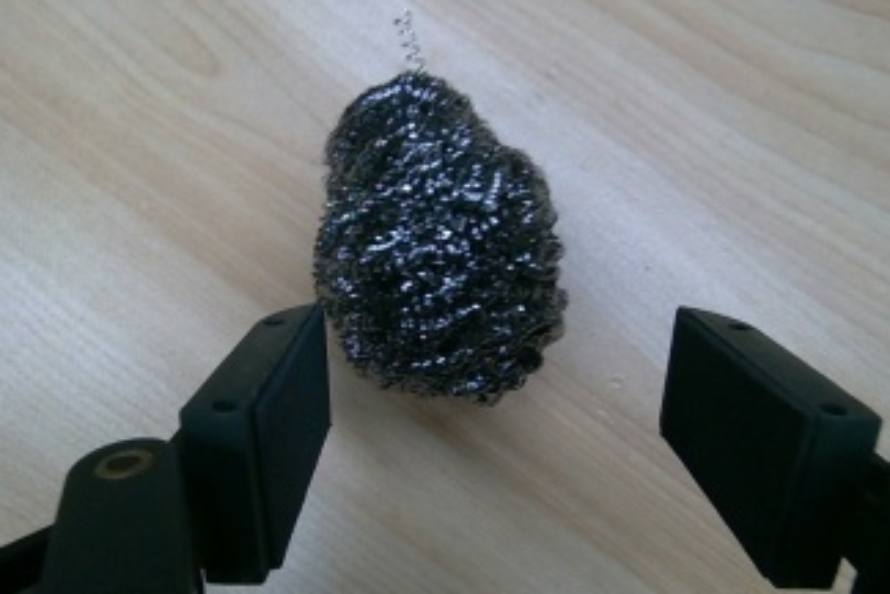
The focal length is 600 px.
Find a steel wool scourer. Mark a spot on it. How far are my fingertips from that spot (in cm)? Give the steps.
Where the fingertips would meet: at (494, 361), depth ≈ 11.2 cm
Steel wool scourer: at (440, 237), depth ≈ 10.7 cm
Ahead = object depth − fingertip depth = 10.7 − 11.2 = -0.5 cm
Right of the fingertips ≈ -1.0 cm
Down from the fingertips ≈ -2.2 cm
Total distance = √(ahead² + right² + down²) = √((-0.5)² + (-1.0)² + (-2.2)²) = 2.5 cm
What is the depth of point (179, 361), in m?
0.148
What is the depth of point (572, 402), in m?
0.154
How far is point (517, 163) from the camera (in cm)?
11.3
